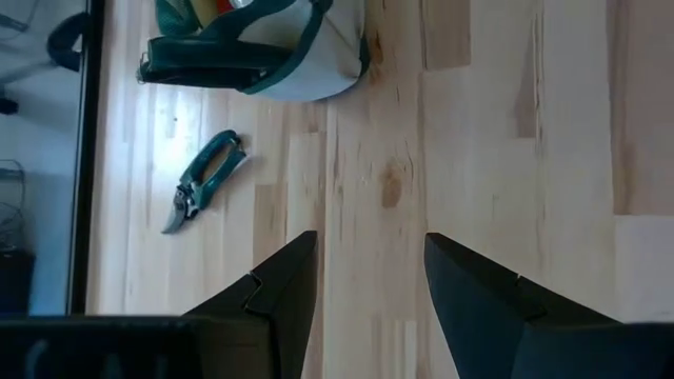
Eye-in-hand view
1. Estimate depth: the spot at <484, 183>. Roughly is fine. Write numbers in words.
two hundred sixty-two millimetres
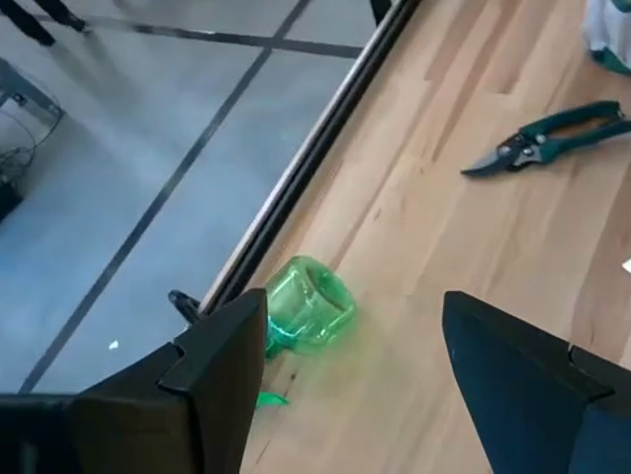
2. Estimate depth: the spot at <124, 312>. Roughly is fine. Write numbers in words.
one thousand seven hundred seventy-four millimetres
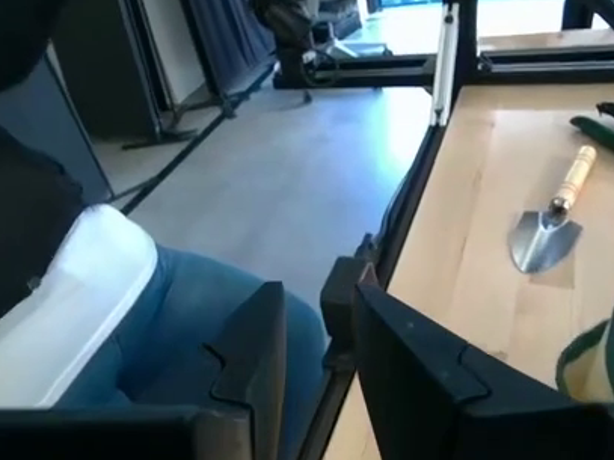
3. Estimate depth: the spot at <578, 233>. Roughly is fine. Write numbers in words.
four hundred fifteen millimetres
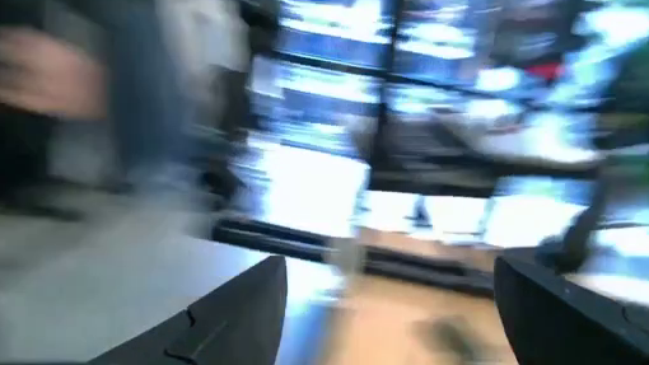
4. Estimate depth: the spot at <37, 303>. Roughly is fine. Write numbers in words.
one thousand seven hundred sixty-nine millimetres
